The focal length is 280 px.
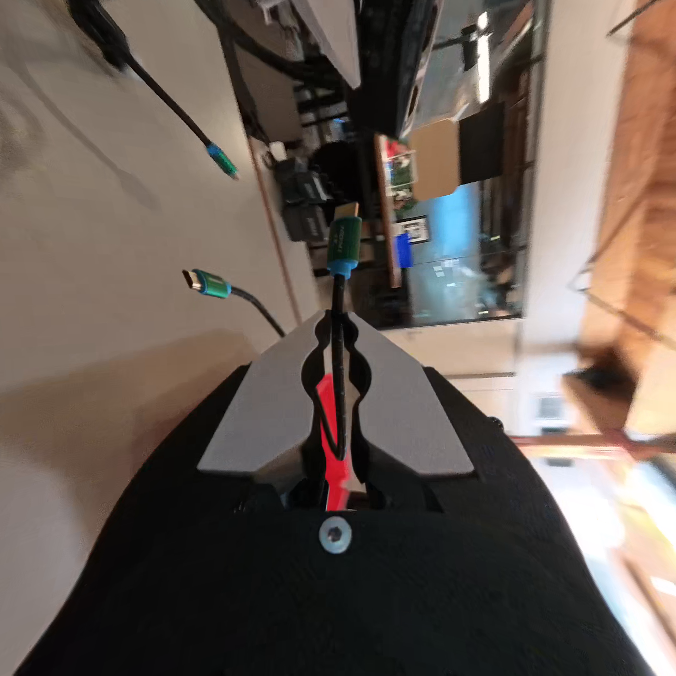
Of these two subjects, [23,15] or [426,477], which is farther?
[23,15]

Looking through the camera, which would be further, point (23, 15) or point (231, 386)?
point (23, 15)

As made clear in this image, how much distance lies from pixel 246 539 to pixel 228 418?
0.112ft

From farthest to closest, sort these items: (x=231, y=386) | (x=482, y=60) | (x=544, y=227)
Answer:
(x=544, y=227), (x=482, y=60), (x=231, y=386)

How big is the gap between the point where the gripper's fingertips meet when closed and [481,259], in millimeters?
4190

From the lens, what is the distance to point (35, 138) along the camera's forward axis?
201mm

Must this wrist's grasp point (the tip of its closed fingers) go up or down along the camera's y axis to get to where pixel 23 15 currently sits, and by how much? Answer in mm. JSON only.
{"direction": "up", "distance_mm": 214}

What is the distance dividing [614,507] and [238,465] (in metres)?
5.24

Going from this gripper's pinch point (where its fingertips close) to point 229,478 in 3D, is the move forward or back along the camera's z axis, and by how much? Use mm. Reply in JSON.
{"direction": "back", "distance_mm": 90}

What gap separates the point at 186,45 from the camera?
0.36 m

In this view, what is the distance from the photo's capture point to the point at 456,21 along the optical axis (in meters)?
2.84

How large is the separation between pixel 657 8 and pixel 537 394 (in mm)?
4191

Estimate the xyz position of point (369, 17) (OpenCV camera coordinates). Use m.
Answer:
(0.013, -0.133, 0.118)

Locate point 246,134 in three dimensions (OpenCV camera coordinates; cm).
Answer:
(-16.4, -36.5, 50.9)

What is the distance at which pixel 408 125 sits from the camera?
0.15 metres

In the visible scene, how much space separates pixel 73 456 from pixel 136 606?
23.6cm

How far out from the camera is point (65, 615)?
0.04 metres

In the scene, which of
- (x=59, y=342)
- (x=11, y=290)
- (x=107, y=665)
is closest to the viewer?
(x=107, y=665)

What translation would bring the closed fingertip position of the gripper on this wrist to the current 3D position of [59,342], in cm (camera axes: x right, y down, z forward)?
(-20.1, 1.6, 5.2)

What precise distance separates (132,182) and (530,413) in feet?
18.26

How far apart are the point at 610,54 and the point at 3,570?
4.63m

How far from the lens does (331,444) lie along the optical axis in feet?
1.02

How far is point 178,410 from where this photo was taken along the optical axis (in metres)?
0.30

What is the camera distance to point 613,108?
2802 millimetres

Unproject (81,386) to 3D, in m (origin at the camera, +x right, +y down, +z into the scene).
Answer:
(-0.196, 0.037, 0.216)

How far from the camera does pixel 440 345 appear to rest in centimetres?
439.8

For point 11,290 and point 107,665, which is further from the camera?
point 11,290
